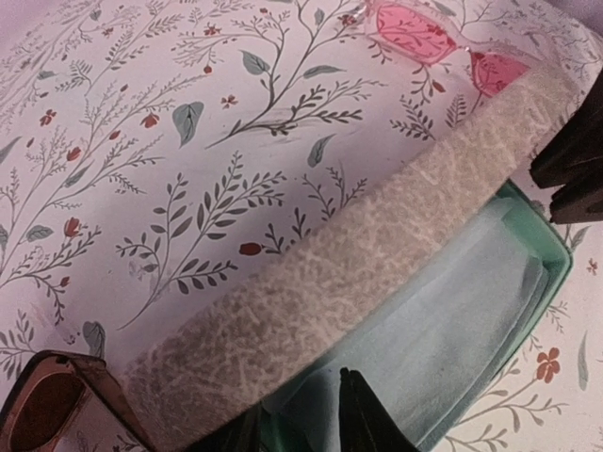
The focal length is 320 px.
closest to lens, the surface at (521,184) or the surface at (482,356)	the surface at (482,356)
the surface at (56,79) distance from the surface at (521,184)	35.2 cm
the surface at (56,79)/the surface at (43,359) closer to camera	the surface at (43,359)
the surface at (529,437) depth	9.9 cm
